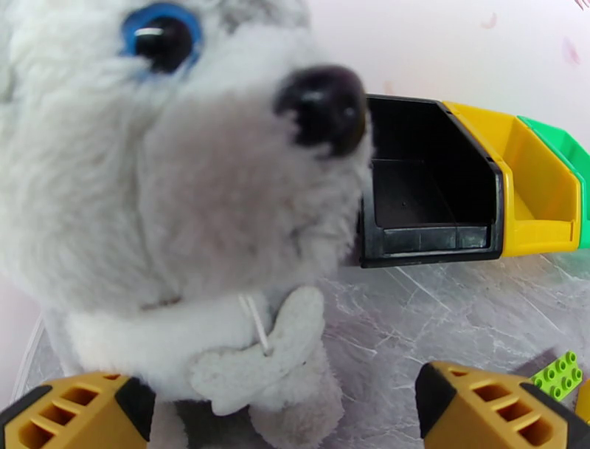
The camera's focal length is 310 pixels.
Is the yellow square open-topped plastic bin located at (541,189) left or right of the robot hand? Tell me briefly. Right, that's it.
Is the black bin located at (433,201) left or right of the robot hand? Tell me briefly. Right, that's it.
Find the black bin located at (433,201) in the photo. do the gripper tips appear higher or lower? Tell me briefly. The gripper tips are lower in the photo.
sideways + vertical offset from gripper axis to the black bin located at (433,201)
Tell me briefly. The gripper should go 14.6 centimeters right and 2.1 centimeters down.
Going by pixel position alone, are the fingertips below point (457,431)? No.
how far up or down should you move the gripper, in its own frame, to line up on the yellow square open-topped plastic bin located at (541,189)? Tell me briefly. 1.2 centimeters up.
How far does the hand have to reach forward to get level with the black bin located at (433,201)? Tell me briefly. 20.8 centimeters forward.
